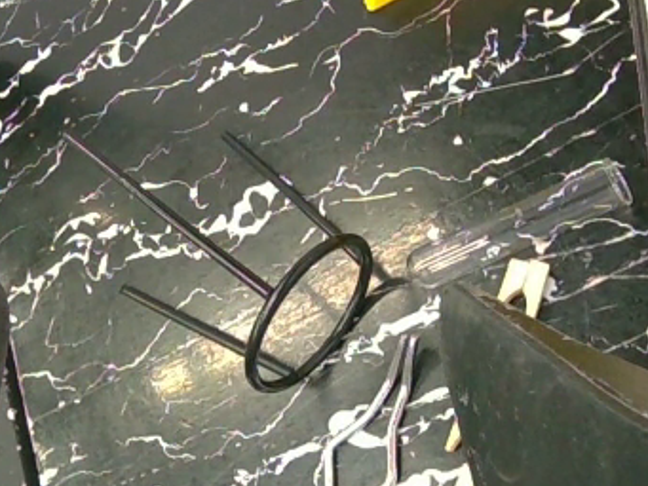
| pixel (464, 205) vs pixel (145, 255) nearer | pixel (464, 205) |
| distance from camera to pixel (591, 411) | 92 mm |
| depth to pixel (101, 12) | 493 mm |
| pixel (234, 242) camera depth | 408 mm |
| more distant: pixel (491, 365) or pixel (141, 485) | pixel (141, 485) |
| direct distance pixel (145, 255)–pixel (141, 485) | 126 mm |
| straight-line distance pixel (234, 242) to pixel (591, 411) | 327 mm |
